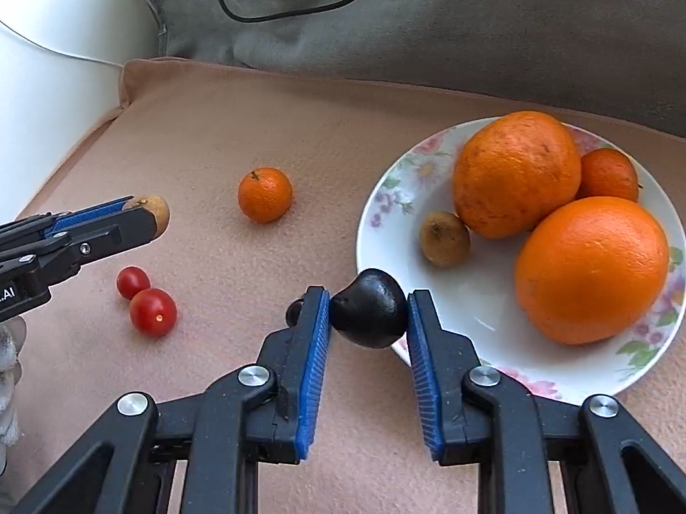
[request] If a visual-servo error is the dark fruit at (x=369, y=311)'s pixel position minus the red tomato at (x=153, y=311)'s, does the x part of that error point right or left?
[A] left [B] right
[reply] [B]
[request] Which edge of the photo, left or right, is the red tomato at (x=153, y=311) nearer to?
[A] left [B] right
[reply] [A]
[request] Suppose you skip the dark fruit at (x=369, y=311) except when it is nearer the camera than the red tomato at (x=153, y=311). Do you skip the dark fruit at (x=369, y=311)?
[A] no [B] yes
[reply] [A]
